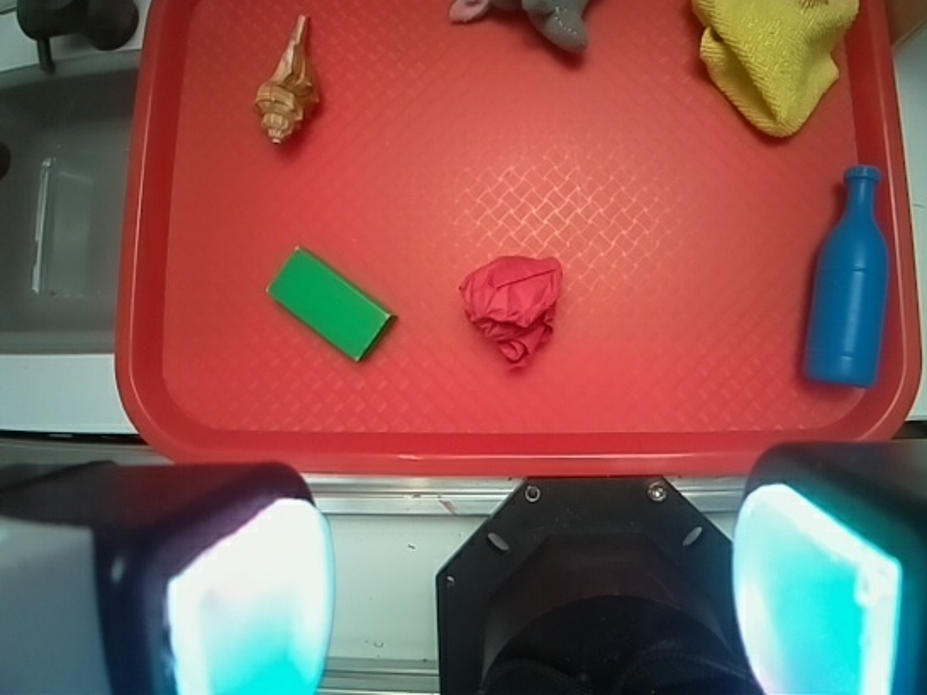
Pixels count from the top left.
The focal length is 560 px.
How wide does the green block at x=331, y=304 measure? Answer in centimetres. ~3.2 cm
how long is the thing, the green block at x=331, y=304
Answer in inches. ~2.5 in
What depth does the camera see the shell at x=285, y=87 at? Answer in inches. ~11.2 in
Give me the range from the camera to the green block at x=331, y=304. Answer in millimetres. ~288 mm
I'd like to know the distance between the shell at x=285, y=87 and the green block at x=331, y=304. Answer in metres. ~0.115 m
